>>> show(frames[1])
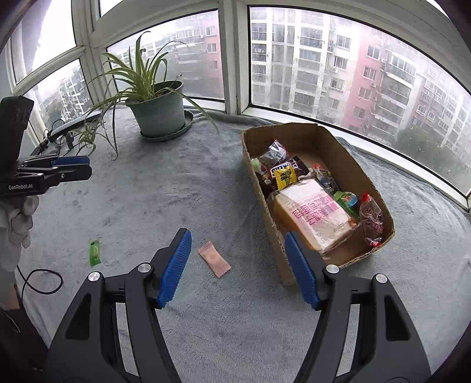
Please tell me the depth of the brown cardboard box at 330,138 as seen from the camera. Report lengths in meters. 0.306 m
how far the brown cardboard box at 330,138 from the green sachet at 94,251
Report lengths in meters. 0.472 m
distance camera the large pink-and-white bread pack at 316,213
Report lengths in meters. 0.210 m
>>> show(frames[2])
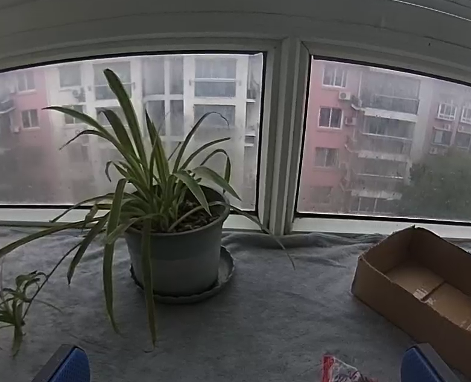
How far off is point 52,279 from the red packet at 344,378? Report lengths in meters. 0.439 m
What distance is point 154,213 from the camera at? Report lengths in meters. 0.411 m
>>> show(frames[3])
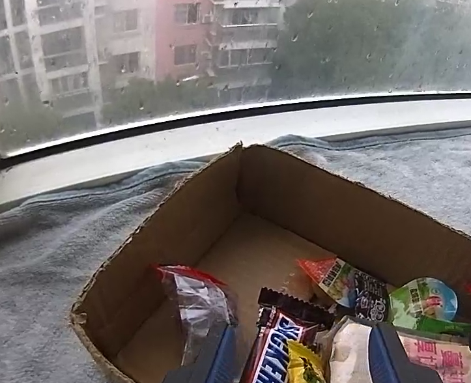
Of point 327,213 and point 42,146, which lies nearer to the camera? Point 327,213
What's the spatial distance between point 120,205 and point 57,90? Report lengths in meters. 0.108 m
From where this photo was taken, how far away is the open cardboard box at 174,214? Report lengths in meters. 0.234 m
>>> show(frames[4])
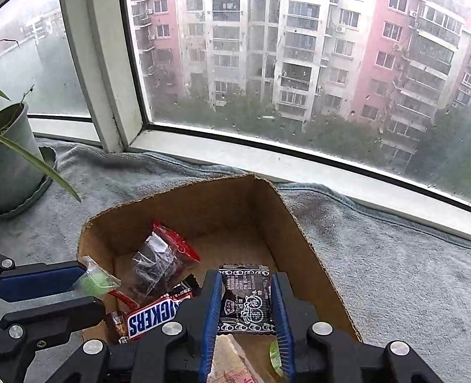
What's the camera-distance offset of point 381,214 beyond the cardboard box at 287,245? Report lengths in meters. 0.062 m
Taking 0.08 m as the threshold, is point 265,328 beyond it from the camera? Yes
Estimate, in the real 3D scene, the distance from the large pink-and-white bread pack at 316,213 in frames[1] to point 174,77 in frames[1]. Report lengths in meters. 0.577 m
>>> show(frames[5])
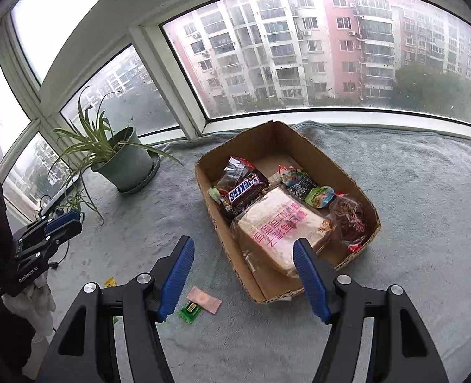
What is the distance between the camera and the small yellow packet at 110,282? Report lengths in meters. 0.302 m
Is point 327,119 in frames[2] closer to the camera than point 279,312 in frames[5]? No
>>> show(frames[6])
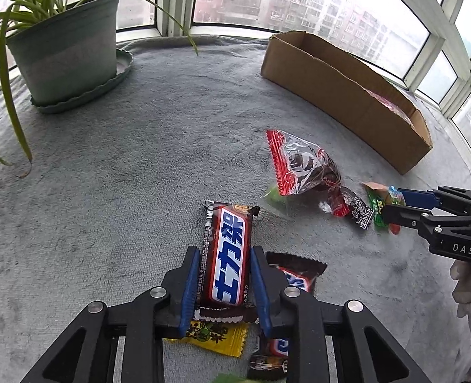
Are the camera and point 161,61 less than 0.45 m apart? Yes
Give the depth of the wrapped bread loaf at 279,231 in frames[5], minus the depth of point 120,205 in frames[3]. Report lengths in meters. -0.080 m
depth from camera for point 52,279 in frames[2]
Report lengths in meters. 0.511 m
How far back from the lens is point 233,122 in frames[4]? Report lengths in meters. 0.320 m
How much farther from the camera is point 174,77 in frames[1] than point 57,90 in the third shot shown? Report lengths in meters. 0.206 m
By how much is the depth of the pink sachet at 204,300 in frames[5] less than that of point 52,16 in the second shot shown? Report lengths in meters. 0.231 m
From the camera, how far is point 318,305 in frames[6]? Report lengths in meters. 0.067 m
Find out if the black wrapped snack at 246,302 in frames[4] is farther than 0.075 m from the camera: Yes
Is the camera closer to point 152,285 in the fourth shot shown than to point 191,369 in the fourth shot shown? No
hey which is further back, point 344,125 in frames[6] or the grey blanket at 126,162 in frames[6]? Point 344,125 in frames[6]
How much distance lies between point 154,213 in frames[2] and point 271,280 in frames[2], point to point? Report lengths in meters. 0.214 m
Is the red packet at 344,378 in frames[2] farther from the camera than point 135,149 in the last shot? Yes
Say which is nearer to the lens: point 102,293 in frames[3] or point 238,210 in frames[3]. Point 102,293 in frames[3]
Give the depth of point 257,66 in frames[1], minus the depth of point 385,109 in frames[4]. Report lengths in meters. 0.145 m
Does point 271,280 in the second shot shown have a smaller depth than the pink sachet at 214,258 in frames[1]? No
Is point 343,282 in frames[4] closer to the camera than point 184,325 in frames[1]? No
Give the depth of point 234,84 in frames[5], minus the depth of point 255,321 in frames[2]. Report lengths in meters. -0.066 m
